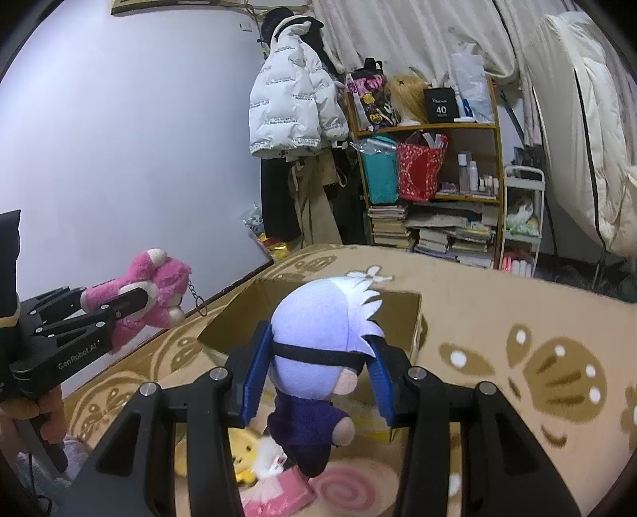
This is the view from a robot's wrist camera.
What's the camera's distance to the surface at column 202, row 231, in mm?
1206 mm
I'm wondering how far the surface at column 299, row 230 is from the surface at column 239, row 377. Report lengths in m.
1.26 m
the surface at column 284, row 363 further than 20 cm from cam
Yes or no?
No
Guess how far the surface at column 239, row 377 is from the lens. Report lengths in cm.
7 cm
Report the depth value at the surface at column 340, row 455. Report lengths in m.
0.22 m
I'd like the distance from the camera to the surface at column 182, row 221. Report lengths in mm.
1116 mm
